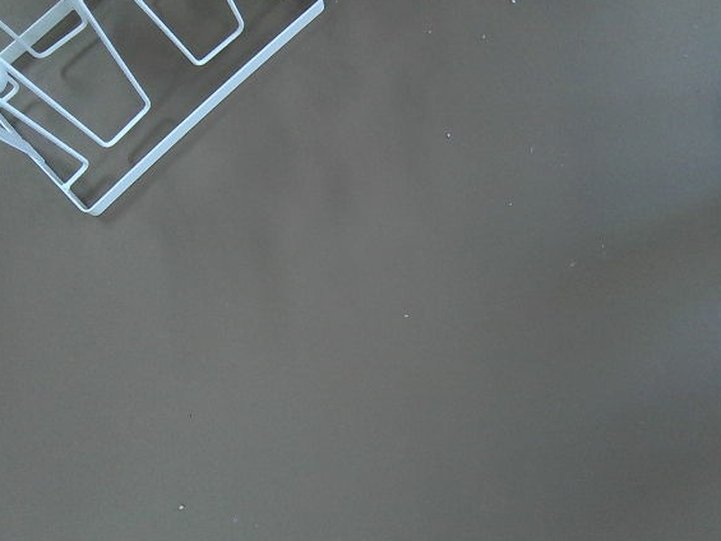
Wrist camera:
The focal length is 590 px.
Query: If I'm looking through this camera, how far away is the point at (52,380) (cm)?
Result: Close to 41.5 centimeters.
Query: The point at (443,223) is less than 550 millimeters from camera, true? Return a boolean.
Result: True
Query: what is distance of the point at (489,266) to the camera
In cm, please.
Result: Estimated at 41.8 centimeters.
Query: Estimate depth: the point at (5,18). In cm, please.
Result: Maybe 43.6 centimeters.
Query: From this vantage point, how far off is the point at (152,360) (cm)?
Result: The camera is 41.6 centimeters from the point at (152,360).
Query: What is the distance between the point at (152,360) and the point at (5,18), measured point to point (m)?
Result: My estimate is 0.273 meters.
